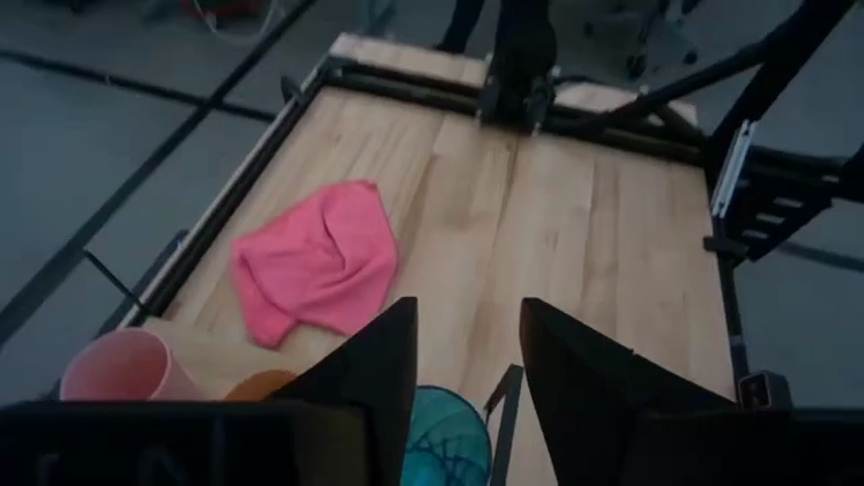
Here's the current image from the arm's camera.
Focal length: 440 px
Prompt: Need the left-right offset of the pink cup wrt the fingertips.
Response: left by 29.9cm

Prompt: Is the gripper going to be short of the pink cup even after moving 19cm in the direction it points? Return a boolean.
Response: true

